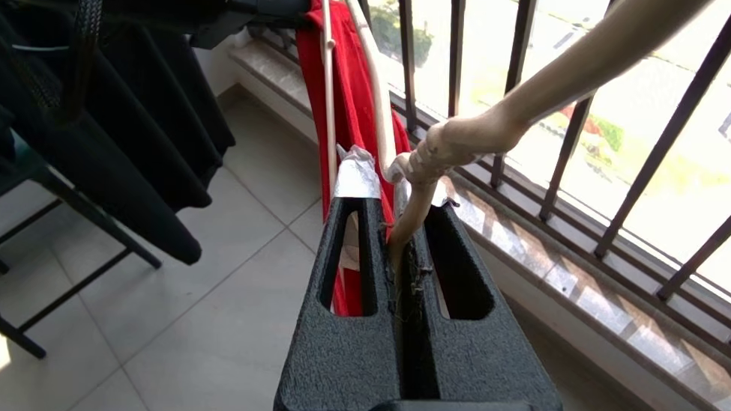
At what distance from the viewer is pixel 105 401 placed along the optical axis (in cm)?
138.0

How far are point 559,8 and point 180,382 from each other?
51.64 inches

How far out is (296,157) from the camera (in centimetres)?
170.3

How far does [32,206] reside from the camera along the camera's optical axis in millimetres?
1780

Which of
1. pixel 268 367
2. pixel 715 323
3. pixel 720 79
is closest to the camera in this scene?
pixel 720 79

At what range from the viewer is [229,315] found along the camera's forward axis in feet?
4.74

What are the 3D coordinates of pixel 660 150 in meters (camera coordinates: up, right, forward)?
(0.081, 0.435, 0.726)

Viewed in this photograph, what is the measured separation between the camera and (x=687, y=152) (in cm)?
72.4

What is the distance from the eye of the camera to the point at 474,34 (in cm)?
88.5

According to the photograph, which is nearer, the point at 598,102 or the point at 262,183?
the point at 598,102

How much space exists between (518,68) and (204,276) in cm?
115.3

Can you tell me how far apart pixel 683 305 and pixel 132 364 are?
4.614 feet

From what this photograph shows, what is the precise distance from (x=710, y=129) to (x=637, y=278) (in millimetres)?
370

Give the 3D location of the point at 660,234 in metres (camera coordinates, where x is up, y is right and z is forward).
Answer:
(-0.052, 0.526, 0.881)

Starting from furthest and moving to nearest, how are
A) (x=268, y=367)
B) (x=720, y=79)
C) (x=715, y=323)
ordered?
(x=268, y=367), (x=715, y=323), (x=720, y=79)

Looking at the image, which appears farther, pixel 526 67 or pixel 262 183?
pixel 262 183

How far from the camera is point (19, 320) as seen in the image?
5.167 ft

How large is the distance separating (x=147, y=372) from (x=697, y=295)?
1376mm

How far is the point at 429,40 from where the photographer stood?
39.44 inches

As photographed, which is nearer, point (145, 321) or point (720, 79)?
point (720, 79)

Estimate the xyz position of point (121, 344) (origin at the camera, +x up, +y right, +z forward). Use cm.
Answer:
(-43.0, -75.4, 146.8)

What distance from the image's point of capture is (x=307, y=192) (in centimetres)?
161.9

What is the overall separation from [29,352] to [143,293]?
1.229 feet
